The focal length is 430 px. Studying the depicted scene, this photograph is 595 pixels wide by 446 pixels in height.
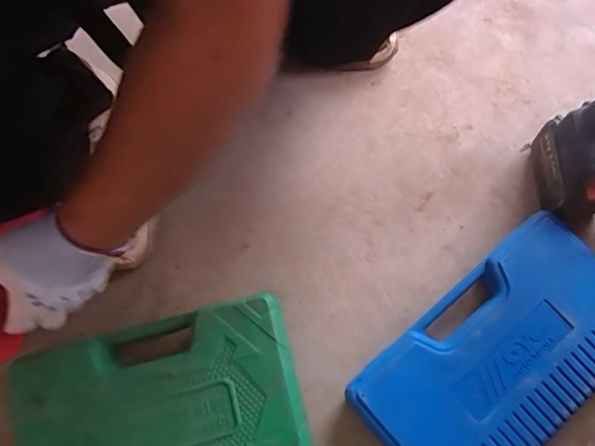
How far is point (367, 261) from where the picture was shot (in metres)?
0.541

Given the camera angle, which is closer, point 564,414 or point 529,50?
point 564,414

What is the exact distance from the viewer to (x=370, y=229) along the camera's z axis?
556 mm

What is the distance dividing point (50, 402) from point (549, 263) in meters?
0.575

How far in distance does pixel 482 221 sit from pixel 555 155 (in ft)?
0.384

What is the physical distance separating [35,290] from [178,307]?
16.9cm

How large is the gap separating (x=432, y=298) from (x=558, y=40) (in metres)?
0.438

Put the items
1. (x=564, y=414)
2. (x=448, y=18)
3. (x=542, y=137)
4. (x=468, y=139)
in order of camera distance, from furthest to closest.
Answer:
1. (x=448, y=18)
2. (x=468, y=139)
3. (x=542, y=137)
4. (x=564, y=414)

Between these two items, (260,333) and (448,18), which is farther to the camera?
(448,18)

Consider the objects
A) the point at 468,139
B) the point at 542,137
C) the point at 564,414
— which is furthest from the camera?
the point at 468,139

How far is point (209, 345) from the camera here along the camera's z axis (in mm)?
483

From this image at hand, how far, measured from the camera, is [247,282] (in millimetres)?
555

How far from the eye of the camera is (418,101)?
0.608m

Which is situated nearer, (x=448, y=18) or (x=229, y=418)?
(x=229, y=418)

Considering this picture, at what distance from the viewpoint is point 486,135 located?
58.3cm

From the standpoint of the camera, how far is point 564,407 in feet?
1.357

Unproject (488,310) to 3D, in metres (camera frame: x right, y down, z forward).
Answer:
(0.221, 0.100, 0.461)

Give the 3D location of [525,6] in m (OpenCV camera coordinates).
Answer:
(0.344, -0.324, 0.641)

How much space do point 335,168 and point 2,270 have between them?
369 millimetres

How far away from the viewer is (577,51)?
2.003 feet

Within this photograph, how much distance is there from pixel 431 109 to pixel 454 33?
13.3cm

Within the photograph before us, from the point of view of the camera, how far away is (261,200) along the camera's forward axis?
58.7cm

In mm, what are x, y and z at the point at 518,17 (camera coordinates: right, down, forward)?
(332, -306, 636)
